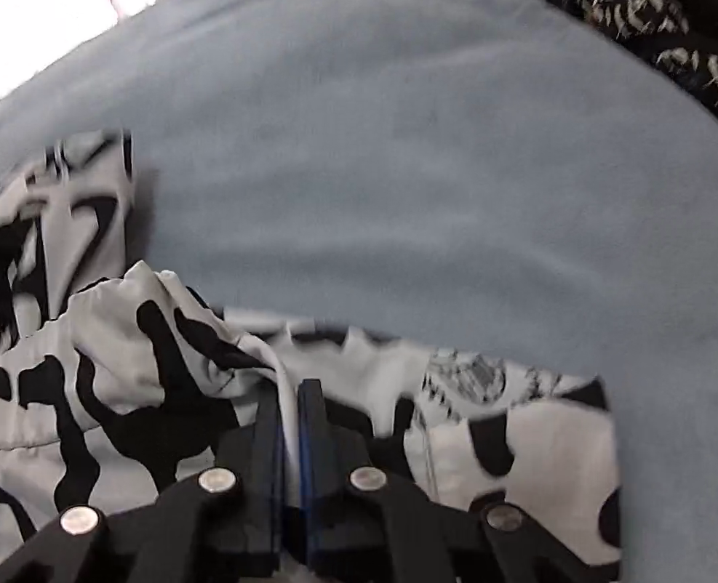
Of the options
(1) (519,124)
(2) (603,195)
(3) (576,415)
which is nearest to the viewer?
(3) (576,415)

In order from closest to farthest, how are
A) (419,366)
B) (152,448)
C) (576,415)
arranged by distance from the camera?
(152,448) < (576,415) < (419,366)

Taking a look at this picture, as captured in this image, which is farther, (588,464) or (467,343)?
(467,343)

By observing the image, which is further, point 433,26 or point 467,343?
point 433,26

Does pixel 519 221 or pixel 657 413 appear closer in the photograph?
pixel 657 413

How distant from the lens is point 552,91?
1.055 feet

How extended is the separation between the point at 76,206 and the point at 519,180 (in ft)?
1.06

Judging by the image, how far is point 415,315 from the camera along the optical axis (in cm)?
22.3

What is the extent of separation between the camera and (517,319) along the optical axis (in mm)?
210

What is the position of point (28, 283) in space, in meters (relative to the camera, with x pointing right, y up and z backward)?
(-0.235, 0.004, -0.257)

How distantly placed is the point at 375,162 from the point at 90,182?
0.738 feet

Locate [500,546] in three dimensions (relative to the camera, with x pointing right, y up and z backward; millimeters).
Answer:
(25, -42, -64)

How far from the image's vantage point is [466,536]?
0.07 metres

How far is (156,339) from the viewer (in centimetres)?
13.0

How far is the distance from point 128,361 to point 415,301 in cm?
14.4

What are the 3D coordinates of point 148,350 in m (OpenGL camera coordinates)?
(-0.066, -0.019, -0.129)

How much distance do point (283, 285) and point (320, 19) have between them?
1.373 ft

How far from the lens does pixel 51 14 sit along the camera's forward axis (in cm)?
80.2

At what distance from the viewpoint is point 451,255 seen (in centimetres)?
24.5

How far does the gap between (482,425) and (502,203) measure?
143mm

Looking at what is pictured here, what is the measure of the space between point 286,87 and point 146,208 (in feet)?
0.61

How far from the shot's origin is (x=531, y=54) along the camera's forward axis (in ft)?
1.19

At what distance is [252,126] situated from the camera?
0.38 metres
